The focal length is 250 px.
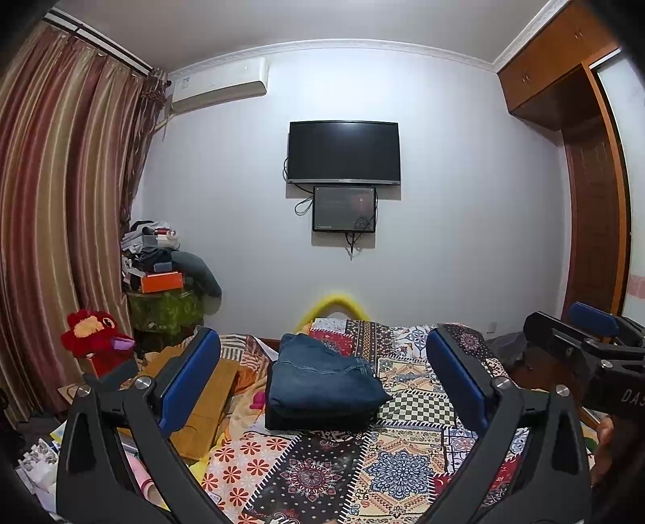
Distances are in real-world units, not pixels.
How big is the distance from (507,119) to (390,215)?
139.1 centimetres

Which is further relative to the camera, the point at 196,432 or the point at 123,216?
the point at 123,216

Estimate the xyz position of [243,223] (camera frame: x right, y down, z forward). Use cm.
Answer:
(-54.5, -25.1, 163.2)

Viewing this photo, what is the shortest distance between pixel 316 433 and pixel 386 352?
41.7 cm

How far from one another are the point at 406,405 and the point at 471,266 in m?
1.383

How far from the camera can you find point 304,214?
159.2 cm

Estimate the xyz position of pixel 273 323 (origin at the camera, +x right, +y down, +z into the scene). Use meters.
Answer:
(-0.355, 0.457, 1.703)

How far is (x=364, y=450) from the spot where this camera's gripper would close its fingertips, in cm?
41.4

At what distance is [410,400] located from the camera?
1.640ft

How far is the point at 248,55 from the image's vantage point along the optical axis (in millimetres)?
1427

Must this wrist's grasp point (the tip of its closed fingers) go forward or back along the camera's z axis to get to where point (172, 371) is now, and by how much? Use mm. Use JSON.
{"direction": "back", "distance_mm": 53}

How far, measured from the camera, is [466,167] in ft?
4.735

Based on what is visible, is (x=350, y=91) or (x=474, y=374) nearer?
(x=474, y=374)

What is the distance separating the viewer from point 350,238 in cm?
158.4

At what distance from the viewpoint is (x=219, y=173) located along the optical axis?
160.5 centimetres

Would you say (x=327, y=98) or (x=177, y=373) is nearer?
(x=177, y=373)

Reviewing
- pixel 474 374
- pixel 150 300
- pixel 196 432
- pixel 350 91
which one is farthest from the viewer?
pixel 350 91

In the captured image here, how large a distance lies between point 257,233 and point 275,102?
96.7 cm

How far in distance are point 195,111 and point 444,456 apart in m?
2.396

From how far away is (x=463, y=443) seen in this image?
13.41 inches

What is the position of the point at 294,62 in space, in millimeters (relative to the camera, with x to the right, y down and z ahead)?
(-214, -1518, 1440)

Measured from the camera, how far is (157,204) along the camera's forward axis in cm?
167.5

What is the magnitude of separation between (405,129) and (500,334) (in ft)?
5.737

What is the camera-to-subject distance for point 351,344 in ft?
2.645

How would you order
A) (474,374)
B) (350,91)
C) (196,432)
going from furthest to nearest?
(350,91), (196,432), (474,374)

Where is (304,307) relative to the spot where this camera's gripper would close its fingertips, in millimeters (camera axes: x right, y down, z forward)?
(-127, 289, 1537)

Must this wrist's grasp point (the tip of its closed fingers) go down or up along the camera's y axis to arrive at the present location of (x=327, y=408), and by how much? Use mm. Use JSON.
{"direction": "down", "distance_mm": 248}
